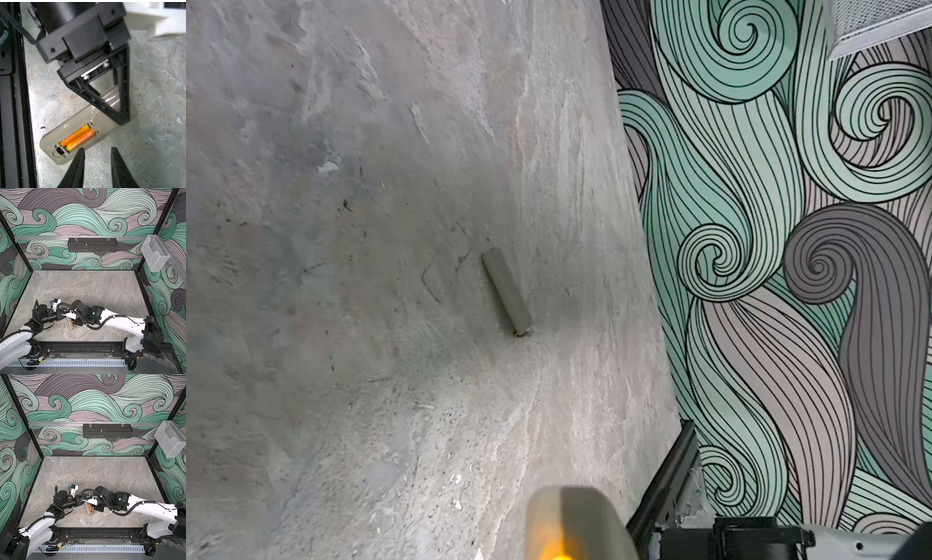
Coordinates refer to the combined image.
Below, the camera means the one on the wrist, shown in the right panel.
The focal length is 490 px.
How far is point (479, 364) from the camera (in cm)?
30.0
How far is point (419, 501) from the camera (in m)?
0.239
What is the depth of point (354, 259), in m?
0.227
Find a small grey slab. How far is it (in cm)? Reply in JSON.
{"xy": [507, 293], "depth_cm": 33.7}
